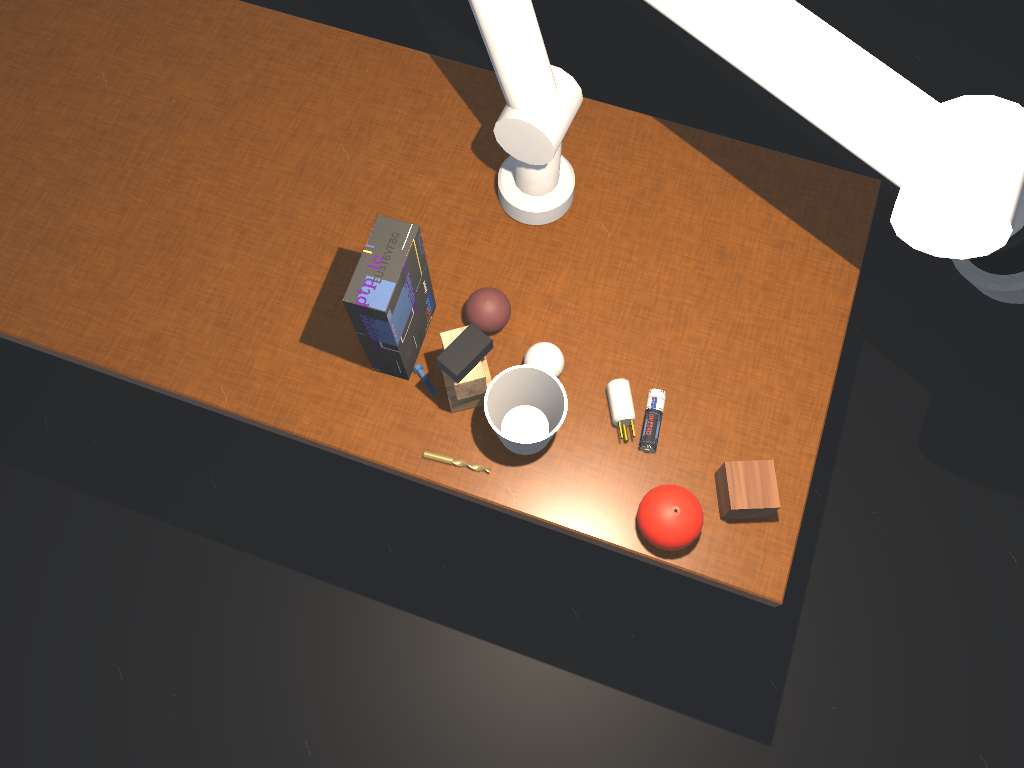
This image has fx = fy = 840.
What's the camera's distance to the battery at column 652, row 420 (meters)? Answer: 0.87 m
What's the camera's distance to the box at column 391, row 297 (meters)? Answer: 0.75 m
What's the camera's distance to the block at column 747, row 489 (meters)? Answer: 0.81 m
